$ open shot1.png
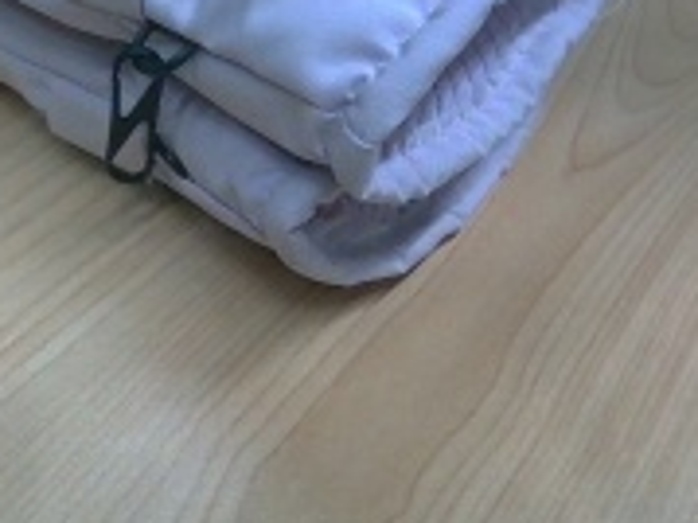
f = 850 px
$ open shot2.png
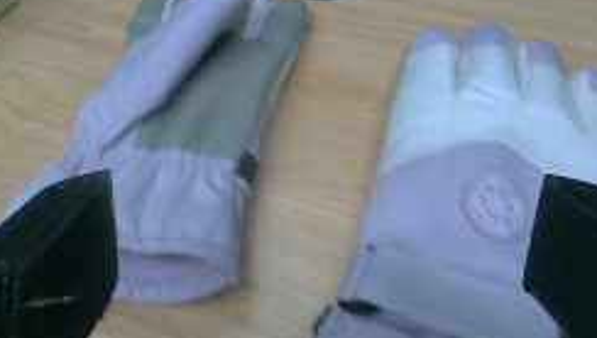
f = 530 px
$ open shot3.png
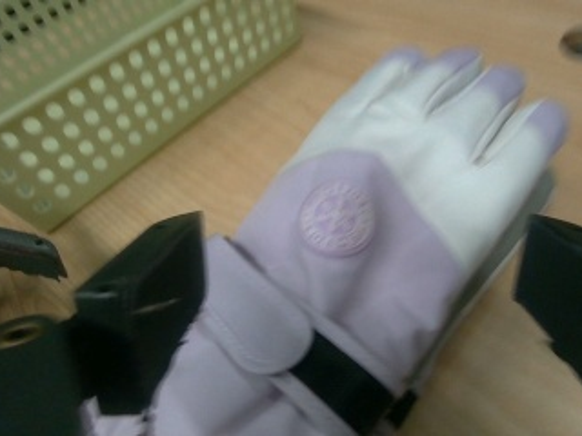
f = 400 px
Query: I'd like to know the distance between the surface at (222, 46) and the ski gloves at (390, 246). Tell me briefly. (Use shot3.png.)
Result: approx 23.2 centimetres
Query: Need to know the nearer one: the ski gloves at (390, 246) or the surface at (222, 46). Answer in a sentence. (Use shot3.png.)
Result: It looks like the ski gloves at (390, 246) is nearer.
